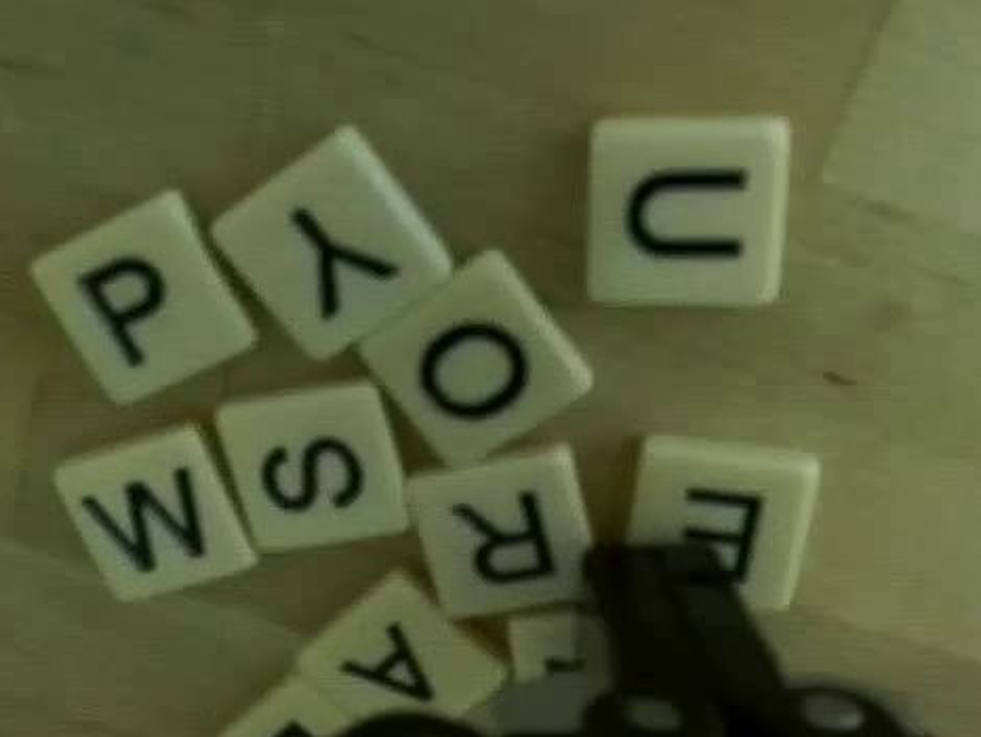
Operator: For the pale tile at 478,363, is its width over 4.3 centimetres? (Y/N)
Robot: N.
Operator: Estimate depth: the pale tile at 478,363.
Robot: 6.4 inches.
